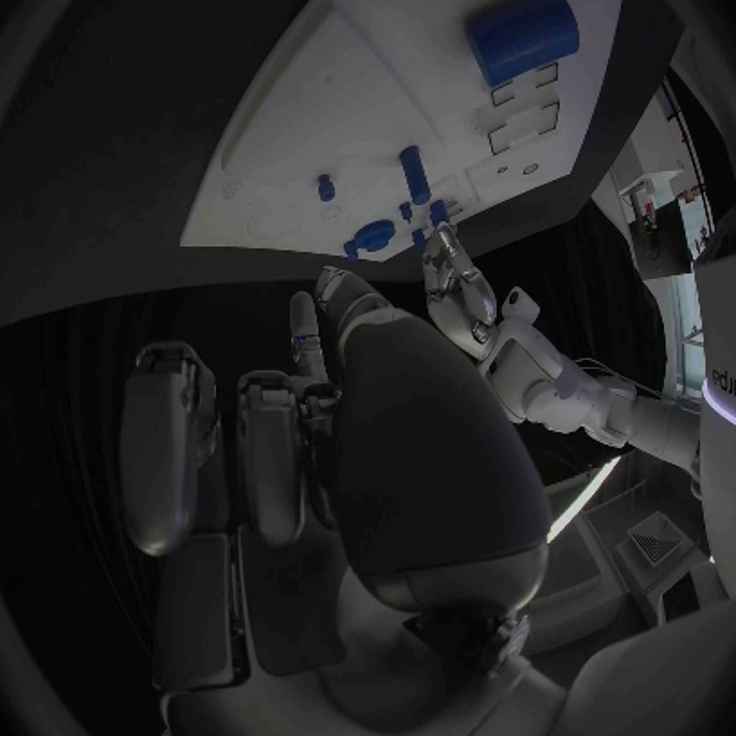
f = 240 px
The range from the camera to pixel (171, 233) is 17cm.
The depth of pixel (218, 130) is 11cm.
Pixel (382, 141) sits 15cm from the camera.
